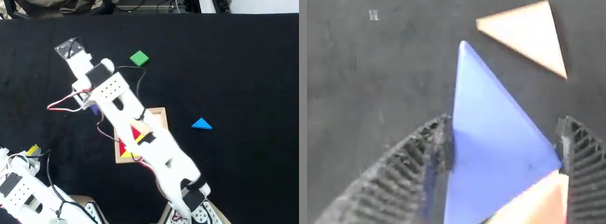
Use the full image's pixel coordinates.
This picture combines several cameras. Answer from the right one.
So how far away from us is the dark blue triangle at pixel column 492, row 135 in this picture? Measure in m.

In this image, the depth of the dark blue triangle at pixel column 492, row 135 is roughly 0.130 m.

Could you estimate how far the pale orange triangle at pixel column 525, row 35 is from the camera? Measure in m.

The camera sees the pale orange triangle at pixel column 525, row 35 at a depth of 0.188 m.

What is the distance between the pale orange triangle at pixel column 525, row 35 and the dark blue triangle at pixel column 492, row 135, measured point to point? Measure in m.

Measured in 3D, the distance from the pale orange triangle at pixel column 525, row 35 to the dark blue triangle at pixel column 492, row 135 is 0.078 m.

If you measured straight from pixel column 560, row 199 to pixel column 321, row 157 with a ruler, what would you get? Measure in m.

The straight-line distance between pixel column 560, row 199 and pixel column 321, row 157 is 0.130 m.

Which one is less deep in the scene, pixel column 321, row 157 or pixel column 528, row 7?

Of pixel column 321, row 157 and pixel column 528, row 7, nearest the camera position is pixel column 528, row 7.

